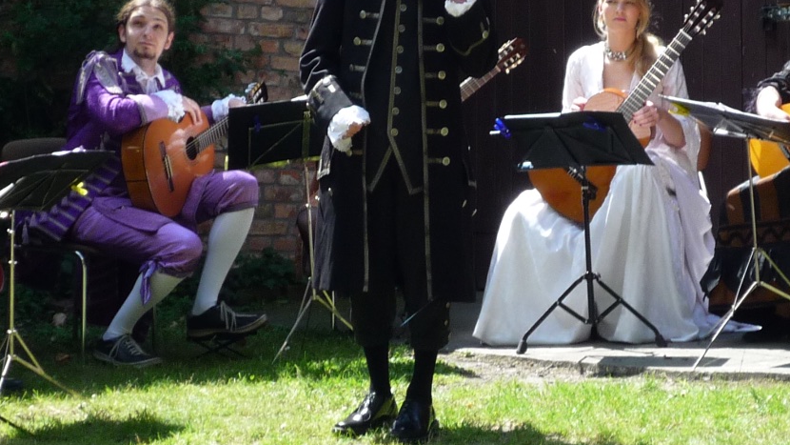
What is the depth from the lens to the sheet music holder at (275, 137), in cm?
612.9
